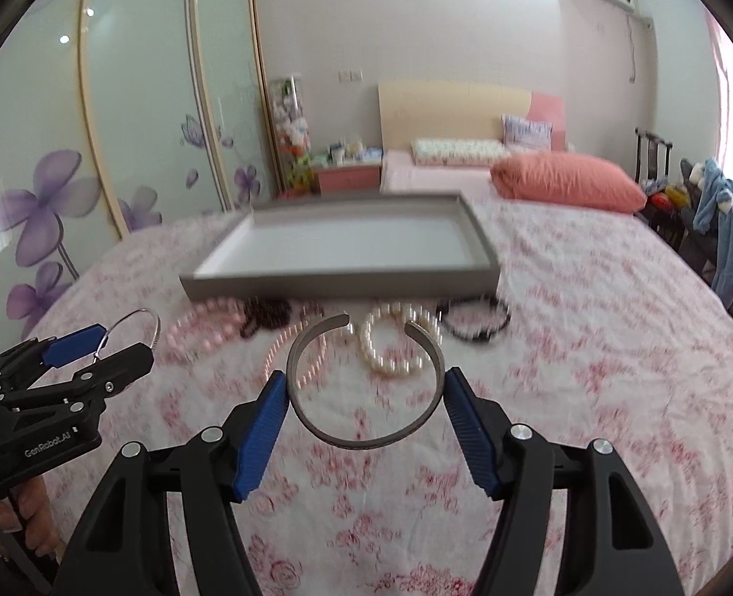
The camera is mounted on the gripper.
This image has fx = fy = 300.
pixel (473,159) camera distance:
5.4 ft
est. distance pixel (320,93) to pixel (447,116):
3.2 ft
camera proximity pixel (522,189) vs pixel (320,93):
pixel (522,189)
depth at pixel (496,131):
6.1 ft
depth at pixel (345,126):
6.7 ft
range to pixel (295,233):
1.3 ft
